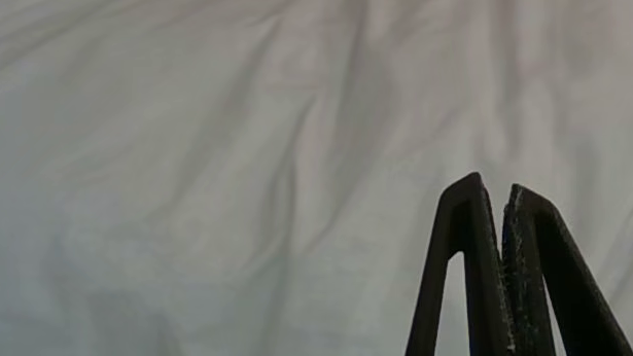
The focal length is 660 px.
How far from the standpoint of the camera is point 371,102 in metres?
0.49

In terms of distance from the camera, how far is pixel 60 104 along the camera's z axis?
0.54 metres

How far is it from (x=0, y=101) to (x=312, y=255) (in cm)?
28.2

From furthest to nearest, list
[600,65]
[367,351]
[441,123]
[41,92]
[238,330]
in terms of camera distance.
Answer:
[41,92]
[600,65]
[441,123]
[238,330]
[367,351]

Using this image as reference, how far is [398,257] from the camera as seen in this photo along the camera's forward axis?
0.39 meters

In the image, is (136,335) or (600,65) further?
(600,65)

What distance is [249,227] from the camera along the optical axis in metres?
0.44

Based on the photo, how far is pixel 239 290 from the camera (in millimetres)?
415

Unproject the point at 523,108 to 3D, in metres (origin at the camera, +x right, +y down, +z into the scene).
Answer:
(0.143, -0.049, 0.452)

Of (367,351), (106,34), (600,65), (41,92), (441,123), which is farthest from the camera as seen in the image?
(106,34)

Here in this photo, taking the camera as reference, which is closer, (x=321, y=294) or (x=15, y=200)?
(x=321, y=294)

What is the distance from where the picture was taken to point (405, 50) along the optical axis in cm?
53.8

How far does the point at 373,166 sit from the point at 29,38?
33.3 cm

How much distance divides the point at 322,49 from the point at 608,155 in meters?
0.27

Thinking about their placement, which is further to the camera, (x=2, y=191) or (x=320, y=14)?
(x=320, y=14)

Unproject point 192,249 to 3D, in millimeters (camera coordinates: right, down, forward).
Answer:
(-75, 46, 437)

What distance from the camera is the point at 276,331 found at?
0.39 meters

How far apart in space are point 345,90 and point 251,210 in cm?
13.6

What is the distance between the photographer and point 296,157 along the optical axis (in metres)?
0.47

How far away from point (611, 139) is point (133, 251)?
12.48 inches

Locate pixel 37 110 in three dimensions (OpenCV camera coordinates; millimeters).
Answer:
(-197, -47, 535)

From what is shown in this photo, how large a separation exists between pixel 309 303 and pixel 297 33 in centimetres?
29.3

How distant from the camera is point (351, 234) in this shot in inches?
15.89
